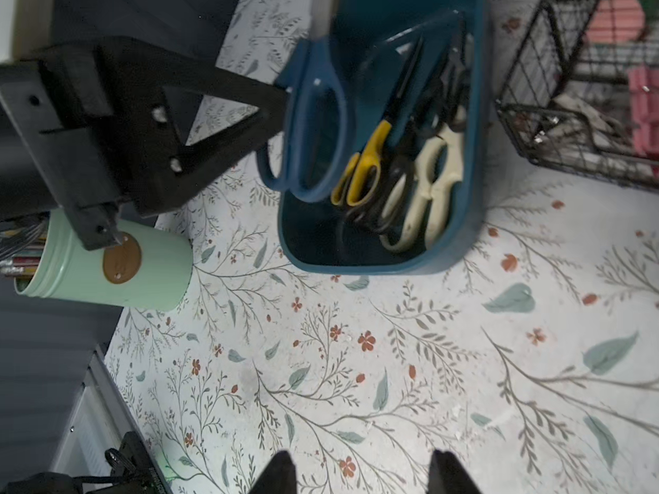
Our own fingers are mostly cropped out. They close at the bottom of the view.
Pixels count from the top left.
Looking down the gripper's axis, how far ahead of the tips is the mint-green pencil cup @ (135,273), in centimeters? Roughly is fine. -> 31 centimeters
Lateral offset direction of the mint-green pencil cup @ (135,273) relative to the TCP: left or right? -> left
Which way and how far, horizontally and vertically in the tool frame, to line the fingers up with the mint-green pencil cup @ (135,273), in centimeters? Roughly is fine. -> left 28 centimeters, down 11 centimeters
